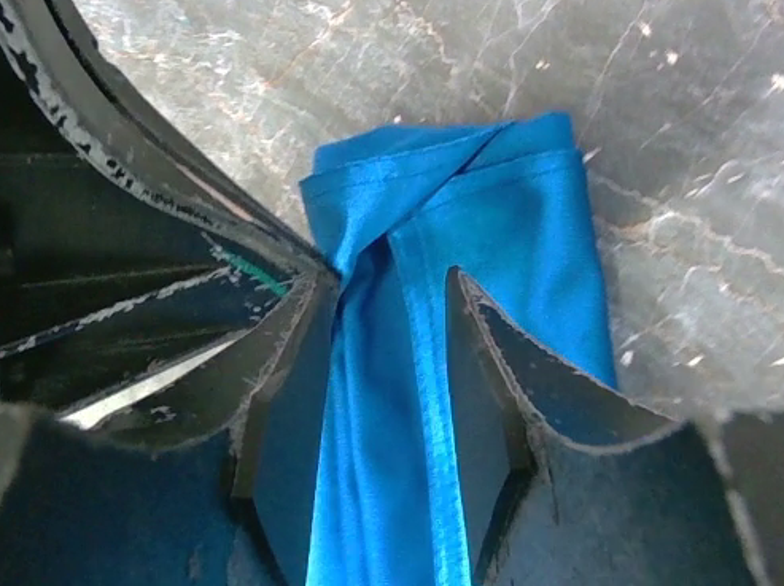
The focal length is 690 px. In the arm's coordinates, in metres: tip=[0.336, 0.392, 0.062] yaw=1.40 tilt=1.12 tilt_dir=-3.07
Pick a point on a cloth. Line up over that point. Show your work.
Cloth: at (428, 199)
Going straight down, the gripper lands at: (471, 298)
Gap right in the picture ≈ -0.001 m
Gap up in the picture ≈ 0.024 m
Picture right, in the arm's axes = (cos(yaw), sin(yaw)) = (cos(1.40), sin(1.40)) = (0.170, 0.985)
Picture up, in the arm's axes = (-sin(yaw), cos(yaw)) = (-0.985, 0.170)
Move = gap right × picture right + gap up × picture up = -0.001 × (0.170, 0.985) + 0.024 × (-0.985, 0.170) = (-0.024, 0.003) m
New position = tip + move = (0.336, 0.392) + (-0.024, 0.003) = (0.312, 0.395) m
Length of the move = √((-0.024)² + 0.003²) = 0.024 m
Lined up before moving (within 0.02 m)? 0.024 ≥ 0.02, so no
